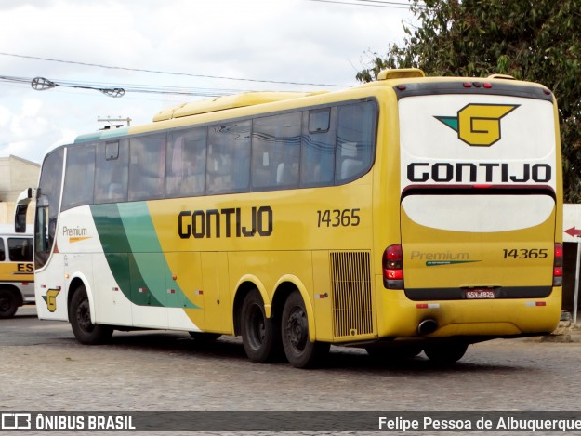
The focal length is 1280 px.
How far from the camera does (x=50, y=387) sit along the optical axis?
13832 millimetres

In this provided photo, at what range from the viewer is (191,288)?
18.7 meters

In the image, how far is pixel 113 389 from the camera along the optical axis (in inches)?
537

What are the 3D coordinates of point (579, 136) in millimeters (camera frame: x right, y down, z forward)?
(6037, -1708, 26790)

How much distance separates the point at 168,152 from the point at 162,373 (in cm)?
462

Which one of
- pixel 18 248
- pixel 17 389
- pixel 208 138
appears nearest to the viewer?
pixel 17 389

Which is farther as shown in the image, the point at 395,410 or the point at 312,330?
the point at 312,330

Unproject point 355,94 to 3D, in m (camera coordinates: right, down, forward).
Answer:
(0.77, -1.47, 15.23)

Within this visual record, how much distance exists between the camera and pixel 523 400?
12279mm

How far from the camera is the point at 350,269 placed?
15.1 meters

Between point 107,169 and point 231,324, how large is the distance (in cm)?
460

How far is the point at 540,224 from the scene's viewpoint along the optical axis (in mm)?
15145

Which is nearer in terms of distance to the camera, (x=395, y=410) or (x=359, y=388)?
(x=395, y=410)

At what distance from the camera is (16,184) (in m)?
68.6

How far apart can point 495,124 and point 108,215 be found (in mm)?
7990

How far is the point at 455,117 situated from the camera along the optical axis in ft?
48.7

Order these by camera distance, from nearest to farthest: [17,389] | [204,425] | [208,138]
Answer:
[204,425]
[17,389]
[208,138]

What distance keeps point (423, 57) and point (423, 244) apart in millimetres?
14753

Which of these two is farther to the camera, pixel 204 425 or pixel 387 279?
pixel 387 279

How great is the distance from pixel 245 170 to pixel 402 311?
3877mm

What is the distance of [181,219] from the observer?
18.9 metres

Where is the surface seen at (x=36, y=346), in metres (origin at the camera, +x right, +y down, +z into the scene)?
(-4.10, 2.07, 20.76)

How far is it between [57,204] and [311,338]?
837 centimetres
